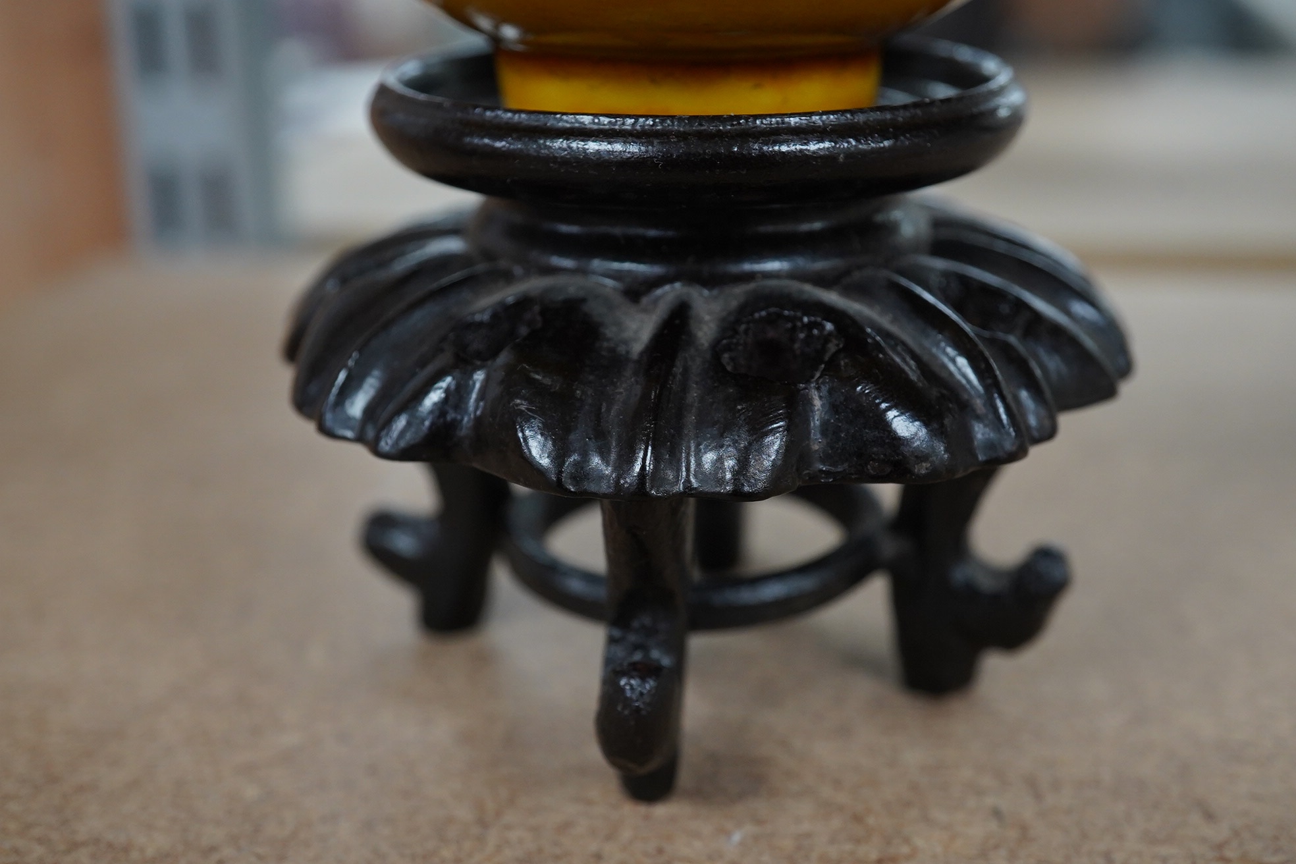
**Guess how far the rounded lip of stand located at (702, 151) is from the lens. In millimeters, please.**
297 mm.

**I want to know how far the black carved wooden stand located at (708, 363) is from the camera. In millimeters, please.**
297 mm.

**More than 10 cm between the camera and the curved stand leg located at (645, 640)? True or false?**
True.

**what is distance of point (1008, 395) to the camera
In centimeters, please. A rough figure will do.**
30 cm.

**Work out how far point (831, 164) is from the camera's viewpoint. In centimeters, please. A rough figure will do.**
30 cm.

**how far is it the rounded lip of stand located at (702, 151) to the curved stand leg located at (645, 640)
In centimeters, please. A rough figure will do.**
8 cm.

